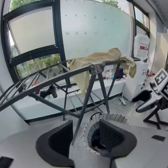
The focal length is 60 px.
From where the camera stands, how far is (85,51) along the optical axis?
1059mm

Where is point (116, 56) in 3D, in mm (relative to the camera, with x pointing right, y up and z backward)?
(198, 176, -348)

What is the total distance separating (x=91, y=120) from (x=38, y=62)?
1174 millimetres

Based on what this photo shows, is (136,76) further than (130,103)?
No

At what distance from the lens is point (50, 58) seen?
0.946m

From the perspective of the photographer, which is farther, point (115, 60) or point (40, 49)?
point (40, 49)

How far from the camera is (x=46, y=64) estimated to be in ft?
3.197

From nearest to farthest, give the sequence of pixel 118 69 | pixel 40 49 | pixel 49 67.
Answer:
pixel 118 69, pixel 49 67, pixel 40 49

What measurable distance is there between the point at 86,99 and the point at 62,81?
0.937 meters

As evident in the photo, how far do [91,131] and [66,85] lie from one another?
604 millimetres

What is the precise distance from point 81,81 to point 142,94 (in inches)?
16.01

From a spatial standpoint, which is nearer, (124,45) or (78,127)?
(78,127)

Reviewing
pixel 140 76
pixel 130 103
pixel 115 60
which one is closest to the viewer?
pixel 115 60

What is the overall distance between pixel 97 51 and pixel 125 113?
4.216 ft

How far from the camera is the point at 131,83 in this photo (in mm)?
1074

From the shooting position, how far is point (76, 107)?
41.90 inches

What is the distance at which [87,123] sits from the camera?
51.3 cm

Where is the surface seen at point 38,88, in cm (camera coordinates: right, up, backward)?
(-17.2, -1.3, -20.9)

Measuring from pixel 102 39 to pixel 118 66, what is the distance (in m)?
0.947

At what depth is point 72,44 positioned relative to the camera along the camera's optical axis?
0.940 meters

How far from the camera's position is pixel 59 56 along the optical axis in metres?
0.975

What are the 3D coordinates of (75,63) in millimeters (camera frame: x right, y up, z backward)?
(-69, 170, -513)

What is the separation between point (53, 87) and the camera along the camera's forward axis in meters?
0.842
